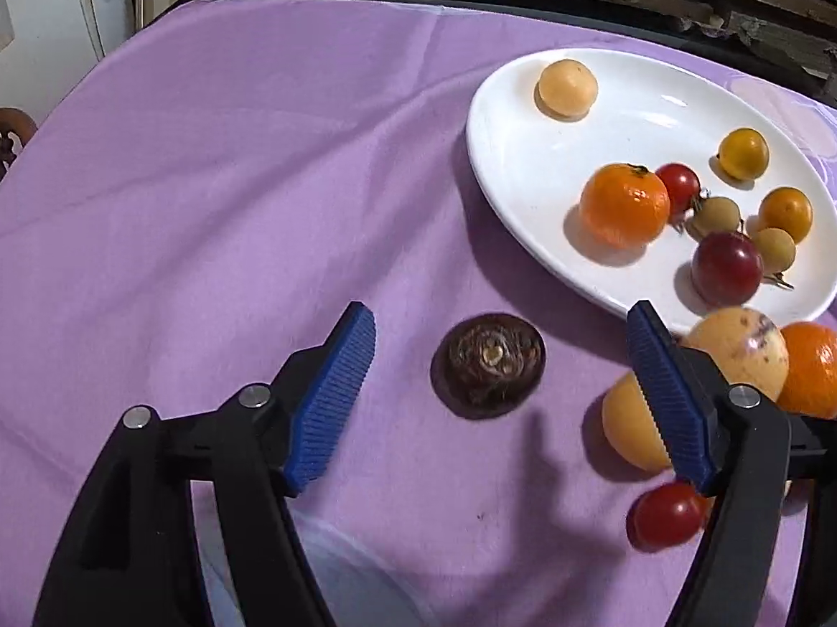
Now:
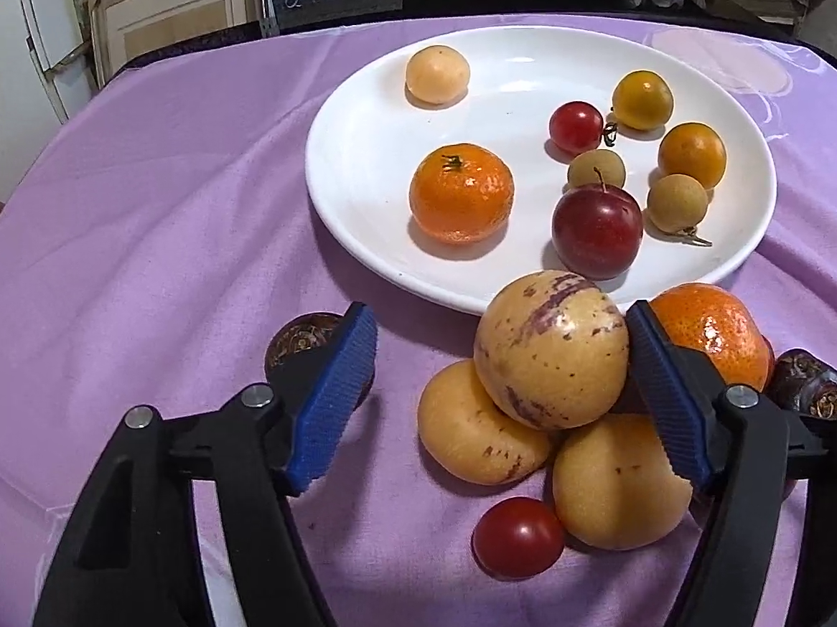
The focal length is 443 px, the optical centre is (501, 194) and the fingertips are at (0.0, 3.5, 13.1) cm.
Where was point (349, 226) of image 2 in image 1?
[525, 225]
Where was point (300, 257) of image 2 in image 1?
[455, 250]
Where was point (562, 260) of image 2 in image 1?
[697, 288]
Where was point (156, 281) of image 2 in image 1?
[269, 250]
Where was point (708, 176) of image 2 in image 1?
[798, 234]
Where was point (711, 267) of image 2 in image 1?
[805, 311]
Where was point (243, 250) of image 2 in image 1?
[386, 234]
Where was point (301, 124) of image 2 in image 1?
[429, 108]
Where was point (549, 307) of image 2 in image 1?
[758, 335]
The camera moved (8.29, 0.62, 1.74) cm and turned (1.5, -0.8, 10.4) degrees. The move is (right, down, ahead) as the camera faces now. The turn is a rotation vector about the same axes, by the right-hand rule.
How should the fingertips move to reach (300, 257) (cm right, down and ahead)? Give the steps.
Match in image 1: (455, 250)
Lens distortion: too large to triangulate
Depth ≈ 19.5 cm
Right of the camera ≈ -9.6 cm
Down from the camera ≈ 3.0 cm
Offset = (right, down, depth) - fingertips = (-9.6, 3.0, 19.5) - (0.0, 3.5, 13.1) = (-9.6, -0.5, 6.4) cm
Would the fingertips close on that exact spot? no
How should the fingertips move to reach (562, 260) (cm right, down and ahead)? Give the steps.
Match in image 1: (697, 288)
Lens distortion: too large to triangulate
Depth ≈ 18.0 cm
Right of the camera = (x - centre x) · depth / focal length = (562 - 501) · 18.0 / 443 = 2.5 cm
Down from the camera = (y - centre y) · depth / focal length = (260 - 194) · 18.0 / 443 = 2.7 cm
Offset = (right, down, depth) - fingertips = (2.5, 2.7, 18.0) - (0.0, 3.5, 13.1) = (2.5, -0.8, 4.9) cm
Would the fingertips close on that exact spot? no
